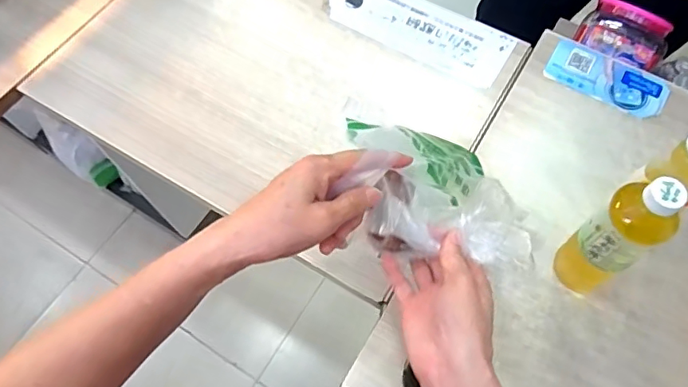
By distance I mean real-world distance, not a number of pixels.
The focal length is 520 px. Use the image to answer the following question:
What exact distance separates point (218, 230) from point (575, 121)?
0.53 m

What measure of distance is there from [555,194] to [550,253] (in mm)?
80

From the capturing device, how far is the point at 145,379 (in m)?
1.37

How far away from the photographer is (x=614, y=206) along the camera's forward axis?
47.8 centimetres

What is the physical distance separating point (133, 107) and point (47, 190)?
1299 millimetres

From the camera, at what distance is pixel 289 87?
2.463 ft

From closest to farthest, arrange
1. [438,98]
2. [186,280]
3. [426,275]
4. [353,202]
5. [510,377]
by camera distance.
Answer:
[186,280] → [353,202] → [426,275] → [510,377] → [438,98]

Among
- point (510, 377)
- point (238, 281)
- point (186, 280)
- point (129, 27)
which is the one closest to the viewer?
point (186, 280)

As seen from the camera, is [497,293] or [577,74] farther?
[577,74]

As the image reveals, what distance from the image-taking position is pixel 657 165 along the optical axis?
524 mm

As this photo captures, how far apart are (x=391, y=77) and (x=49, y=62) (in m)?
0.51

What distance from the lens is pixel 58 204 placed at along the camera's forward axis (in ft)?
6.07

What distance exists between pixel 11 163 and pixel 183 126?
1.36 metres

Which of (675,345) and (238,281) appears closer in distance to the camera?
(675,345)

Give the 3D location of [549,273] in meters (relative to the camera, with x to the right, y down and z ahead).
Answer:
(0.244, 0.094, 0.608)

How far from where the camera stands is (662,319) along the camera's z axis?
60.6 centimetres

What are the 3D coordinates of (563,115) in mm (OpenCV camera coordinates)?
(305, -109, 703)

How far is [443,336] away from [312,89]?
45.9 centimetres

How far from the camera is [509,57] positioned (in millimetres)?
751

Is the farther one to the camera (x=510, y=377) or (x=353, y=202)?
(x=510, y=377)

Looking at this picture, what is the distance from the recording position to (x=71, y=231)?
186.9 cm

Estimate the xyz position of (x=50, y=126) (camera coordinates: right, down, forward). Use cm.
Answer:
(-74.8, -17.4, 138.6)

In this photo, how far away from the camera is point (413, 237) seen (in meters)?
0.45
